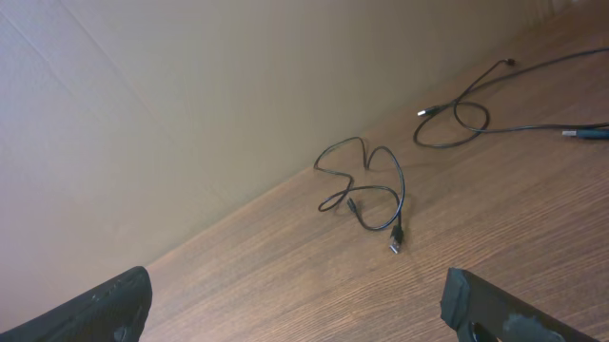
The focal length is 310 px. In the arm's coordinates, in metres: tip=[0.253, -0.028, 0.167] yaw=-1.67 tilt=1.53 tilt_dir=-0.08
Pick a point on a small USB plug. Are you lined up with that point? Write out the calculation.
Small USB plug: at (396, 237)
Going straight down, the gripper lands: below the picture
Gap right in the picture: about 0.008 m
Gap up in the picture: about 0.199 m
Picture right, in the arm's axes = (cos(yaw), sin(yaw)) = (cos(-1.67), sin(-1.67)) = (-0.099, -0.995)
Picture up, in the arm's axes = (-sin(yaw), cos(yaw)) = (0.995, -0.099)
Move = gap right * picture right + gap up * picture up = 0.008 * (-0.099, -0.995) + 0.199 * (0.995, -0.099) = (0.197, -0.028) m
Goal = tip + move = (0.253, -0.028) + (0.197, -0.028) = (0.450, -0.056) m
Distance to move = sqrt(0.197^2 + (-0.028)^2) = 0.199 m
Lined up (within 0.02 m)? 0.199 >= 0.02, so no
